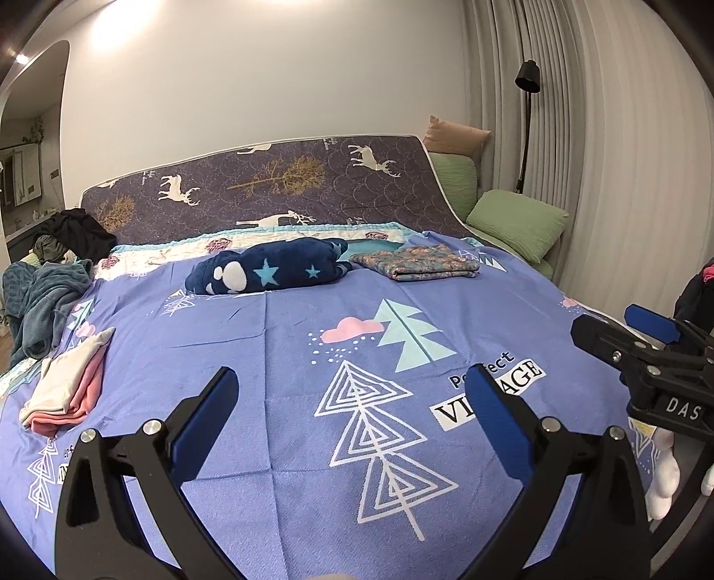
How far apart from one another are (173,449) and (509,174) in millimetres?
1725

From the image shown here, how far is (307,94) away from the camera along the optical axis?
1.20 m

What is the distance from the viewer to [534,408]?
237mm

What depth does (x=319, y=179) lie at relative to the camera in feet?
3.92

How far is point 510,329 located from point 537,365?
0.298ft

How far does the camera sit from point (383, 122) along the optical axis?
1.35 meters

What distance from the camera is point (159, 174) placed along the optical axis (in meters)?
1.04

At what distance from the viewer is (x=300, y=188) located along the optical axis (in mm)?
1169

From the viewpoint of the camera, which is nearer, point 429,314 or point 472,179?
point 429,314

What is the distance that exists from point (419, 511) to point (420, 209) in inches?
48.09

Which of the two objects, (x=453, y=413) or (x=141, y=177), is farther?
(x=141, y=177)

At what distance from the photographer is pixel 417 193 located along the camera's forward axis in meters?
1.27

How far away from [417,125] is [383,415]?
1631 millimetres

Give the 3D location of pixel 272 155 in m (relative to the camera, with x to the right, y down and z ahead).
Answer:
(-0.390, -0.643, 1.179)

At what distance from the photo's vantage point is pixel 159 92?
0.93m

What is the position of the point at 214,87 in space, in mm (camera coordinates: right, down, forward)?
(-747, -1083, 1032)

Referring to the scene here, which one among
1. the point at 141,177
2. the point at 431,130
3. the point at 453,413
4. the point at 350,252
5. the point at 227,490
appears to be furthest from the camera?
the point at 431,130
